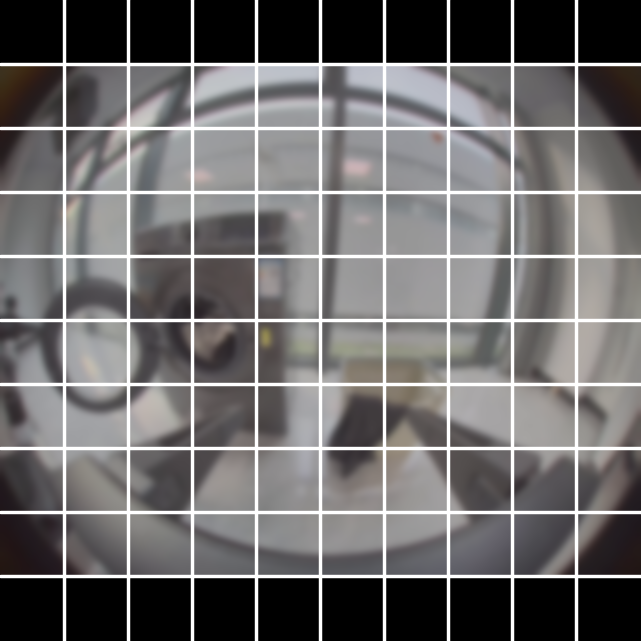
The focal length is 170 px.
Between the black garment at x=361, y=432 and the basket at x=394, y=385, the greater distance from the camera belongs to the basket.
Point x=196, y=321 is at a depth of 62.6 centimeters.
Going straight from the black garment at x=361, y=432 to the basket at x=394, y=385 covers 35.5 centimeters.
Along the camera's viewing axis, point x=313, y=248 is 103.0 centimeters out.
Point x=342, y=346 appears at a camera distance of 122.0 centimeters.
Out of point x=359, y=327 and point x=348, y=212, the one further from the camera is point x=359, y=327.
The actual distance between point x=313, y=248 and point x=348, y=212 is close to 31.2 centimeters.
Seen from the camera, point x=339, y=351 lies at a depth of 123.2 centimeters.
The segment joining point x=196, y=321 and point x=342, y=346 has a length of 91.5 centimeters.
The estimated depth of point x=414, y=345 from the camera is 124.6 centimeters.
